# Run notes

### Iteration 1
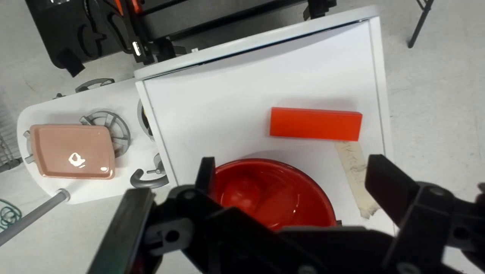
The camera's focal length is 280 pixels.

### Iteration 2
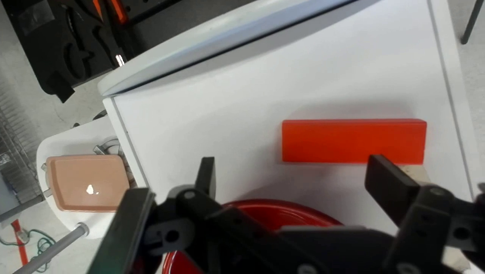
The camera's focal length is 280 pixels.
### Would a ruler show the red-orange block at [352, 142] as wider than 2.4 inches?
no

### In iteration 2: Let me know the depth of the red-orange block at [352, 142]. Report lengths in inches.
Estimated at 7.6 inches.

